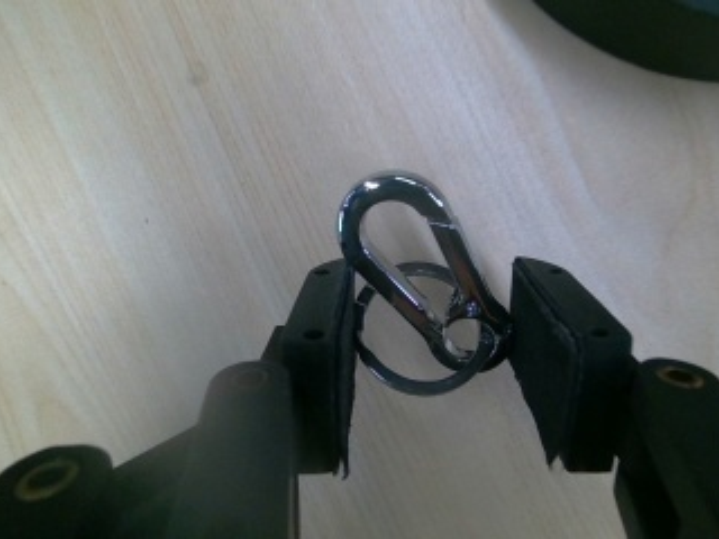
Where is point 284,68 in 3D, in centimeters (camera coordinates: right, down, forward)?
(-1.9, -5.3, 12.9)

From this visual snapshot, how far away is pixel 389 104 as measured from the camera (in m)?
0.127

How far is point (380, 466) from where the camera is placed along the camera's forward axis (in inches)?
5.22

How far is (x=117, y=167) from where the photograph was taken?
136 mm

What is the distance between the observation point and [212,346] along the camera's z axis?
0.136m

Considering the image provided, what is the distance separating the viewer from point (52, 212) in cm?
13.8

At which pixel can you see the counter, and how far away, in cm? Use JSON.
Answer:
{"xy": [84, 225], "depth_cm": 13.8}

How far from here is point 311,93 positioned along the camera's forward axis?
0.422ft

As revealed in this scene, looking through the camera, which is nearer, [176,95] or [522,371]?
[522,371]

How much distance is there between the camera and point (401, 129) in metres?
0.127

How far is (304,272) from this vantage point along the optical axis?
0.132 metres

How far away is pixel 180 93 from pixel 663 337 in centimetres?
14.3

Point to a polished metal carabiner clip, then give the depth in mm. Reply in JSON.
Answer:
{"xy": [410, 263], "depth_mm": 112}

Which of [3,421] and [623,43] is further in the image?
[3,421]

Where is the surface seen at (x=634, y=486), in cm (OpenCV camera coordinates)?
(3.9, 3.1, 6.6)

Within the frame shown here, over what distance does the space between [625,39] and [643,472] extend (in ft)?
0.316

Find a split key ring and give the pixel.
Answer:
(416, 360)

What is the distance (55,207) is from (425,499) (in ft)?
0.424

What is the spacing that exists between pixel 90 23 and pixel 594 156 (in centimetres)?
13.8

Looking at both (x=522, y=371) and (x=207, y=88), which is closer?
(x=522, y=371)
